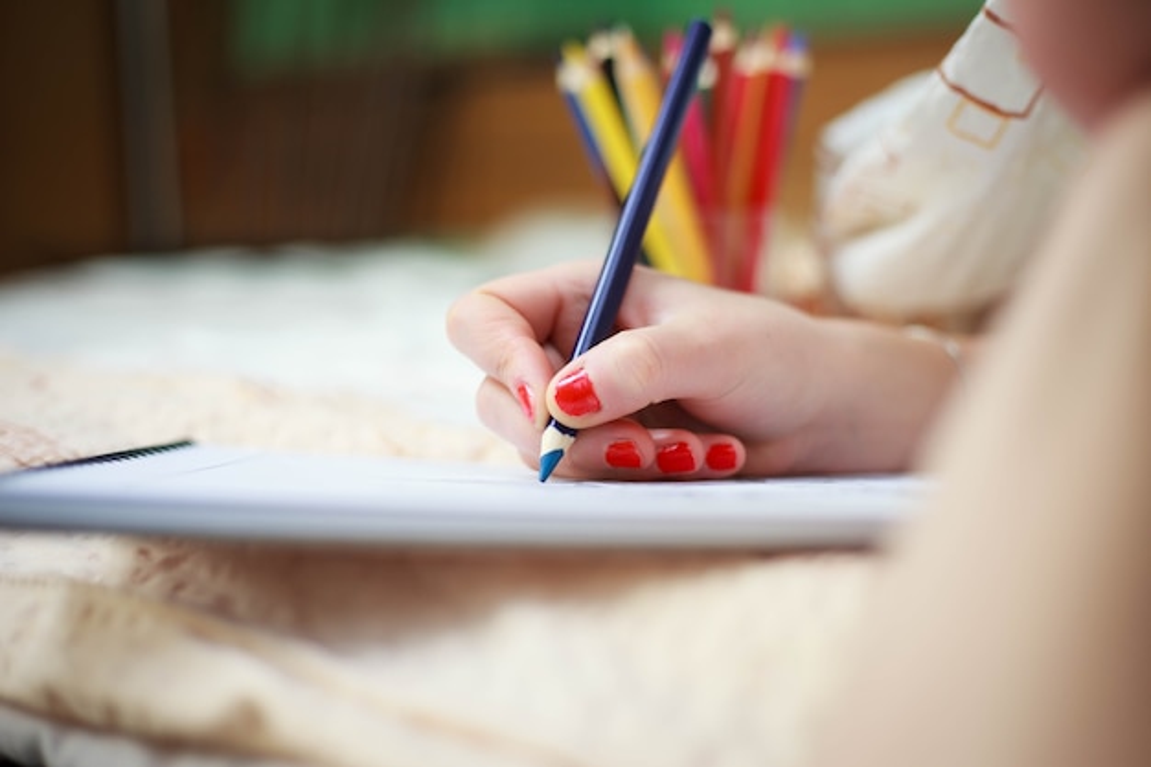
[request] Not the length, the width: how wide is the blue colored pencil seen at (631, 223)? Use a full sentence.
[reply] To grasp the blue colored pencil seen at (631, 223), the gripper must open about 0.9 centimeters.
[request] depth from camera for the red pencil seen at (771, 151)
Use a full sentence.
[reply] The z-distance from the camera to the red pencil seen at (771, 151) is 77.7 centimeters.
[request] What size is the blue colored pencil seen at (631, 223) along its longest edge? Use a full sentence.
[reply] At full length, the blue colored pencil seen at (631, 223) measures close to 15.7 centimeters.
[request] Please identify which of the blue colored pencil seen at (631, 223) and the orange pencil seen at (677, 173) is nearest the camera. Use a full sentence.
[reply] In the comparison between the blue colored pencil seen at (631, 223) and the orange pencil seen at (677, 173), the closer to the camera is the blue colored pencil.
